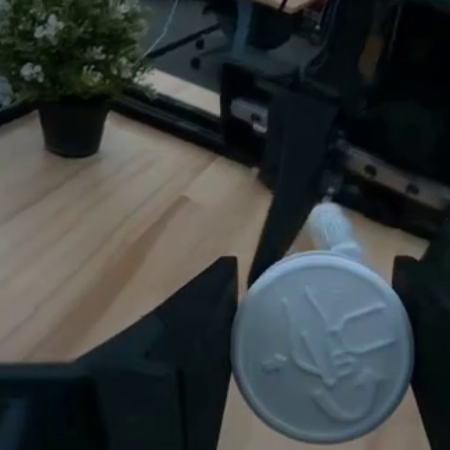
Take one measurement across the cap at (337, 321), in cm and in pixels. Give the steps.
True size: about 3.7 cm
Endpoints: (238, 386), (391, 287)
Size in pixels = sqrt((391 - 238)^2 + (386 - 287)^2) = 182 px
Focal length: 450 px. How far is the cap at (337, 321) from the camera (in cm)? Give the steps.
Depth = focal length * true size / size in pixels = 450 * 3.7 / 182 = 9.1 cm
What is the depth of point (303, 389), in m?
0.09
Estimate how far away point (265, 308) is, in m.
0.09
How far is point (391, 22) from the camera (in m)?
0.17
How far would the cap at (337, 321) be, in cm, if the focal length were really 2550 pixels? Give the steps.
Depth = focal length * true size / size in pixels = 2550 * 3.7 / 182 = 51.8 cm
